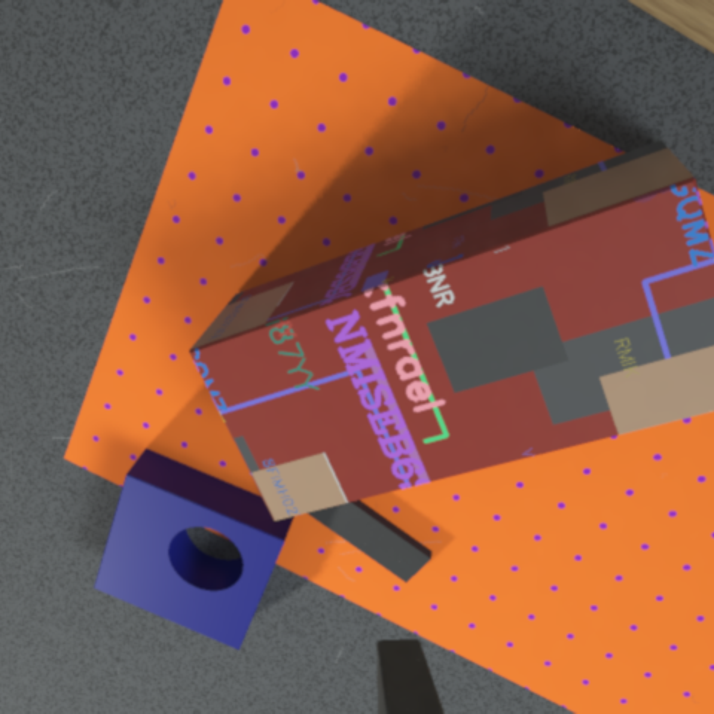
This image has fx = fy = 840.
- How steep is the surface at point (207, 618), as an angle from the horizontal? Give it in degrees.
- roughly 0 degrees
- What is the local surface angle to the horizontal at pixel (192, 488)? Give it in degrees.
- roughly 90 degrees
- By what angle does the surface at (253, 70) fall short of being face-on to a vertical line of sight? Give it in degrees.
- roughly 0 degrees
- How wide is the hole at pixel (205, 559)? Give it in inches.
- roughly 1.4 inches
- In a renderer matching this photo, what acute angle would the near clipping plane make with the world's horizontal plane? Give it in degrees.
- roughly 26 degrees
